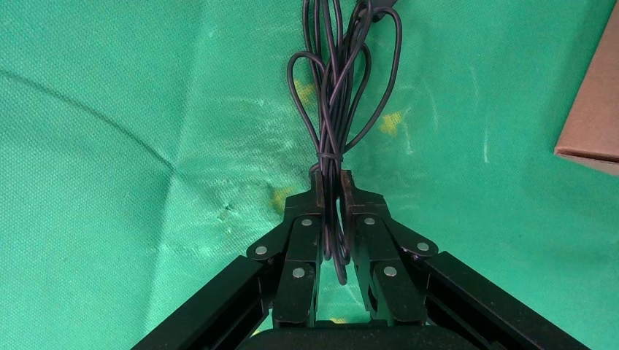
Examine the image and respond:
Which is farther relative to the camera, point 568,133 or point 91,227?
point 568,133

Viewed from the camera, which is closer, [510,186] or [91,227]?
[91,227]

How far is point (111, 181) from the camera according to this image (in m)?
0.150

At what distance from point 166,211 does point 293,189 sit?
0.065m

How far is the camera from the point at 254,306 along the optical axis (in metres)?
0.092

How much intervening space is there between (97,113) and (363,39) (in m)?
0.125

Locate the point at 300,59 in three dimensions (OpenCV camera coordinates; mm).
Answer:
(-6, -60, 160)

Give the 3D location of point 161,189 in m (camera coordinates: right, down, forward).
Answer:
(-0.074, 0.005, 0.156)

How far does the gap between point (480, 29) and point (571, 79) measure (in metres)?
0.080

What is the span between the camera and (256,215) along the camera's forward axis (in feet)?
0.565

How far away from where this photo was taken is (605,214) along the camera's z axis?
0.788 ft

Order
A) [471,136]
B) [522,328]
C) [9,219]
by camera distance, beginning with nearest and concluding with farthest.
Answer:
[522,328] → [9,219] → [471,136]

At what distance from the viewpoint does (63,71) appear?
0.445 ft

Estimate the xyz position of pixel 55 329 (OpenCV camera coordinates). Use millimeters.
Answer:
(-128, 75, 157)

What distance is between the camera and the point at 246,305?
0.290 ft

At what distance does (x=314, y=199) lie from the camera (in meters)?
0.132

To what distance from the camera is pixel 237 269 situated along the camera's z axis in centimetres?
9.2

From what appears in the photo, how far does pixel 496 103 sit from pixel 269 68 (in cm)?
14.2

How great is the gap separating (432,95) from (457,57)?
1.02 inches

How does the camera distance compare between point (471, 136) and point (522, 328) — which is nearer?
point (522, 328)

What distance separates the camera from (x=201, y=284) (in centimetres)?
17.2

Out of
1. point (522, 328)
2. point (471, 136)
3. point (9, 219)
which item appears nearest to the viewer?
point (522, 328)
